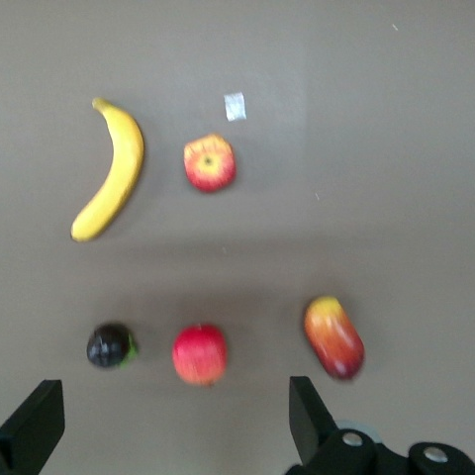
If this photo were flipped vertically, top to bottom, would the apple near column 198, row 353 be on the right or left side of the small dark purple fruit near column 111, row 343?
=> right
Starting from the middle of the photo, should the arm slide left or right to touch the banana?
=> left
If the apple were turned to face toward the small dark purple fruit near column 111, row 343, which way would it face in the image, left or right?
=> left
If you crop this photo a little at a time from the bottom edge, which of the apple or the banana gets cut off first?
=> the apple
